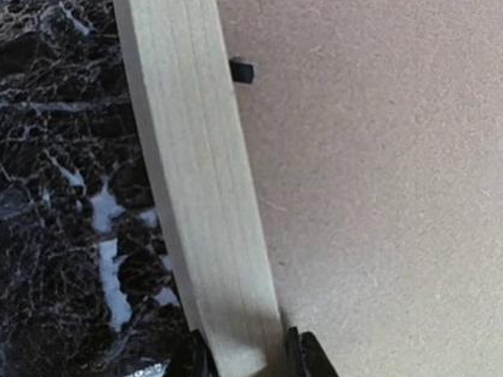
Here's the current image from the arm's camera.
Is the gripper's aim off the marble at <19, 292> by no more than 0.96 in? no
